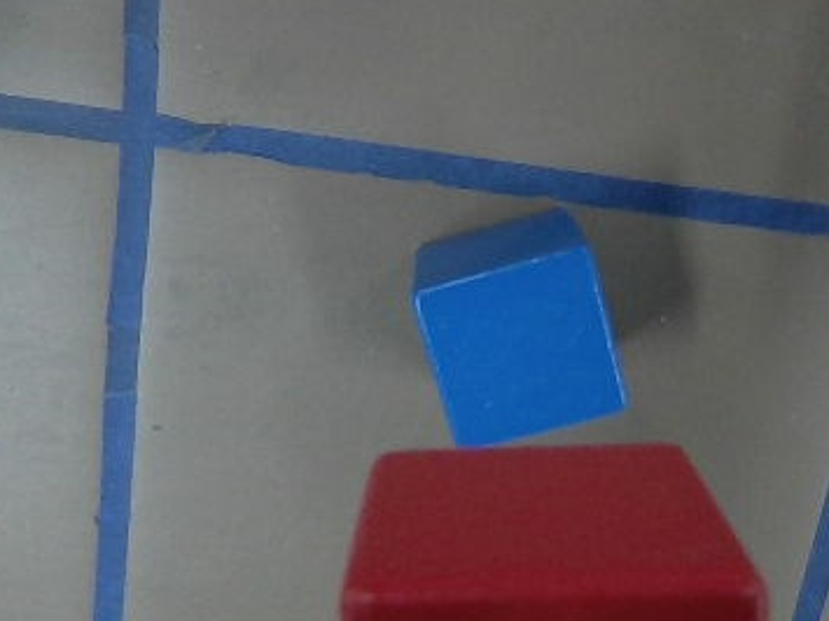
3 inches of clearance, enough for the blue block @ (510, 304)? Yes
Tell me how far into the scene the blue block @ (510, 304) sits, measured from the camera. 11.3 inches
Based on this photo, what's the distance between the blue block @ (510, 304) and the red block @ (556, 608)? 6.6 inches
